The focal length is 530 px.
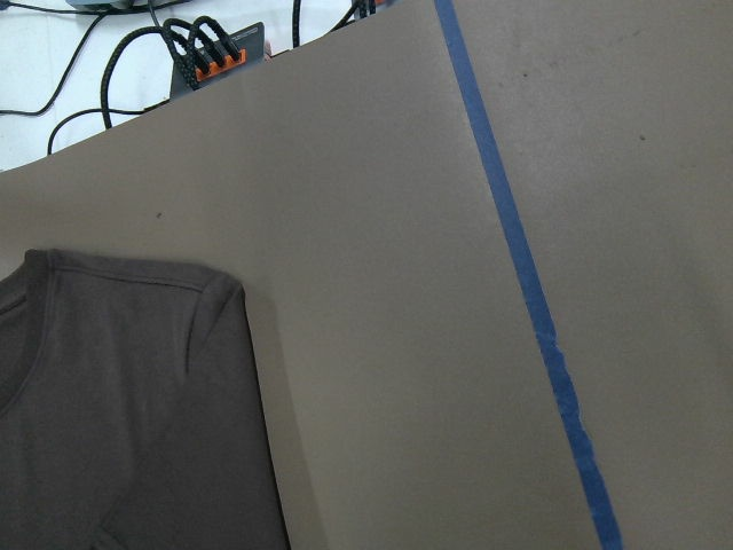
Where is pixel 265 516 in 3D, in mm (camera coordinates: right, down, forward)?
(-57, 135, 294)

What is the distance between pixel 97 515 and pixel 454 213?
28.3 centimetres

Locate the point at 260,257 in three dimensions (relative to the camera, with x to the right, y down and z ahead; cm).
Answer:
(-6.7, -1.0, 32.9)

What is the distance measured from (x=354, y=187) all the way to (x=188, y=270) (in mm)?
120

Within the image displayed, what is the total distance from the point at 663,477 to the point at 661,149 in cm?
16.2

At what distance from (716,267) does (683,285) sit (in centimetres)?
1.7

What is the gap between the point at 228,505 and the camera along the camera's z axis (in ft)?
0.988

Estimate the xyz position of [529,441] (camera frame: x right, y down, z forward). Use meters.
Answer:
(0.081, 0.084, 0.265)

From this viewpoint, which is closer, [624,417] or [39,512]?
[624,417]

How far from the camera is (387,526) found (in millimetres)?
276

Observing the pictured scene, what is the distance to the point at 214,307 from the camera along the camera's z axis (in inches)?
12.84

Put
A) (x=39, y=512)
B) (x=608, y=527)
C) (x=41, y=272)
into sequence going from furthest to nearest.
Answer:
(x=41, y=272)
(x=39, y=512)
(x=608, y=527)

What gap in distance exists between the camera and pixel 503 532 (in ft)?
0.854

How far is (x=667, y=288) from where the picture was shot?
10.27 inches

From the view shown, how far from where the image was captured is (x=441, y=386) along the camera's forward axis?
0.282 metres

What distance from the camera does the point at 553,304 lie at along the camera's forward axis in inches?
10.79

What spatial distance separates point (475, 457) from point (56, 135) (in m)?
0.510

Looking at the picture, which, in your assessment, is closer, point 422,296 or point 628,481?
point 628,481

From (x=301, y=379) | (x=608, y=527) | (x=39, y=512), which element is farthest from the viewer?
(x=39, y=512)

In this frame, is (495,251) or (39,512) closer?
(495,251)

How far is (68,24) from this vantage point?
564 millimetres

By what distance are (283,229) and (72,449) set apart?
0.644 ft

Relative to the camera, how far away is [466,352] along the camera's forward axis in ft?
0.925
